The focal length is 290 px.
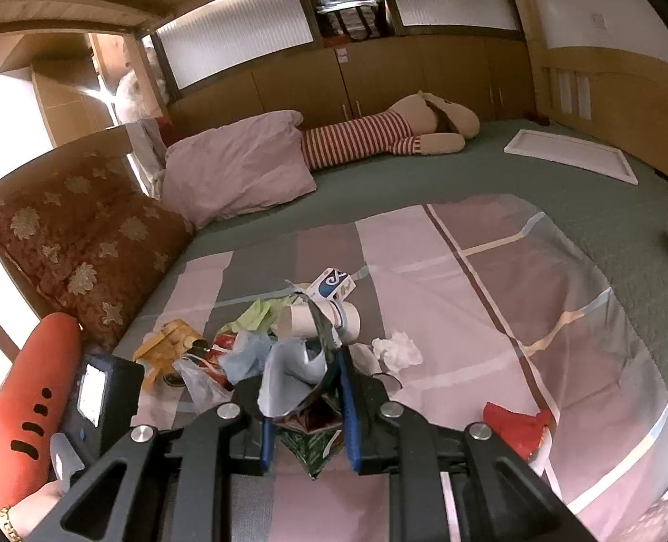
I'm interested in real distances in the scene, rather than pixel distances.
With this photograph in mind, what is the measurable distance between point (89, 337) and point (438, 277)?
67.0 cm

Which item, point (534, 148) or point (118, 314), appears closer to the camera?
point (118, 314)

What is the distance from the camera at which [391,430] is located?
0.242 feet

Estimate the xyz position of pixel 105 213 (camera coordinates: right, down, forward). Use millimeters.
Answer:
(-535, -143, 532)

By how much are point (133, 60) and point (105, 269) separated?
3.917 feet

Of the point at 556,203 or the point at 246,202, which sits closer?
the point at 556,203

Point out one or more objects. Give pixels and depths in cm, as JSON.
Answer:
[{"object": "white-and-blue carton", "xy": [333, 285], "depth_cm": 42.4}]

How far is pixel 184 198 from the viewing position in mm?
799

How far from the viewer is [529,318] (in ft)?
1.006

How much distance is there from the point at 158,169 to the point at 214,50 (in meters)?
0.664

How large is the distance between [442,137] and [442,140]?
2.0cm

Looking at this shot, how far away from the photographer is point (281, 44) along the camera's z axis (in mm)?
1050

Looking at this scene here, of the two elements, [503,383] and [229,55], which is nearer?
[503,383]

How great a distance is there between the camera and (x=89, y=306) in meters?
0.425

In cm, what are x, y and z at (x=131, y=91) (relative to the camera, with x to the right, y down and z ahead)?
(-93.6, -87.9, 94.9)

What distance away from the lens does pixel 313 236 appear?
60.0 cm

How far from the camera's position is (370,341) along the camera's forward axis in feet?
1.152

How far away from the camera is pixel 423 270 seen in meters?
0.434
